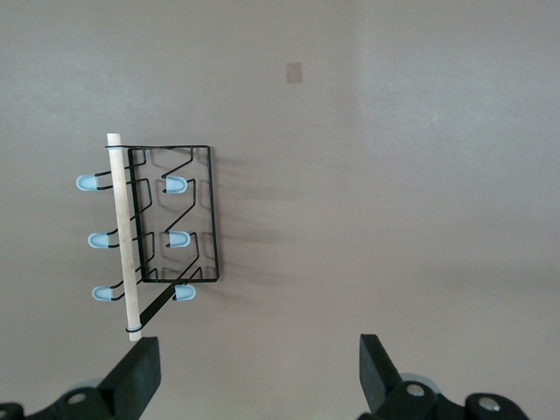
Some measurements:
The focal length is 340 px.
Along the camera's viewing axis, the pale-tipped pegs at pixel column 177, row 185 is 473 millimeters out.
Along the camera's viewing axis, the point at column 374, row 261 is 562 millimeters out.
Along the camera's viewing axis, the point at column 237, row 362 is 608 millimeters out.
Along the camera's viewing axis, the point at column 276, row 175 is 543 millimeters out.
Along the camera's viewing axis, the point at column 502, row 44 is 492 millimeters out.
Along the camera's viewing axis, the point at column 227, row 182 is 549 millimeters out.
